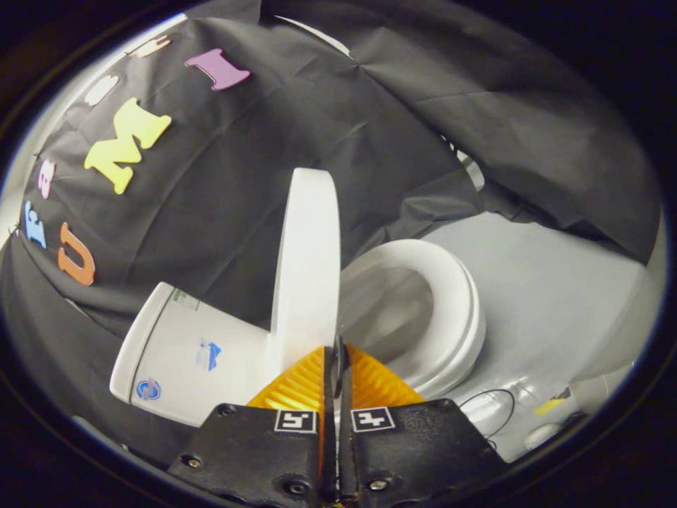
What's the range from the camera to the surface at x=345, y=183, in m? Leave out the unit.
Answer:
0.808
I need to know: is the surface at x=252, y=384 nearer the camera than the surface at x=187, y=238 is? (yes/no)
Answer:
yes
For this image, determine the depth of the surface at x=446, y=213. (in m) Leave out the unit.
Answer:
0.814
